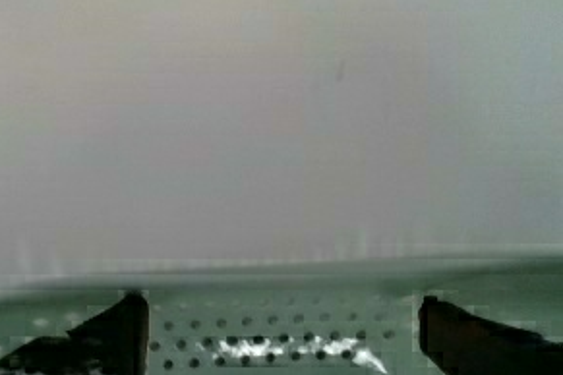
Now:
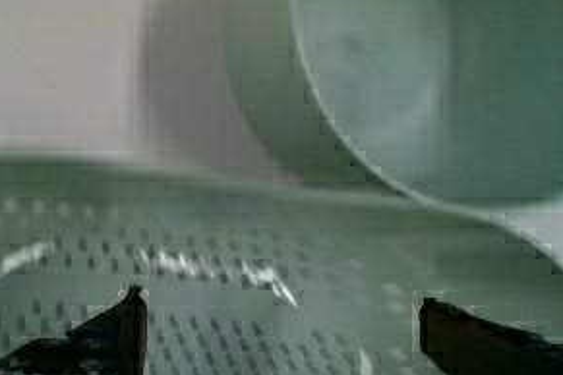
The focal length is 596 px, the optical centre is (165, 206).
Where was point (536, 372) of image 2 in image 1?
on the gripper
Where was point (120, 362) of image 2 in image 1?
on the gripper
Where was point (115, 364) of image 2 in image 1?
on the gripper
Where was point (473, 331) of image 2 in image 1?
on the gripper
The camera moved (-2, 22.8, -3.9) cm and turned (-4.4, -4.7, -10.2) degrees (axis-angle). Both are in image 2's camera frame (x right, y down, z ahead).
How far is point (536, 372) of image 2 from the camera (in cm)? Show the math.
Same point in image 1: it moves with the camera, so can't triangulate
Depth ≈ 12.0 cm
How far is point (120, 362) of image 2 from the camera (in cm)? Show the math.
Same point in image 1: it moves with the camera, so can't triangulate
Depth ≈ 11.7 cm
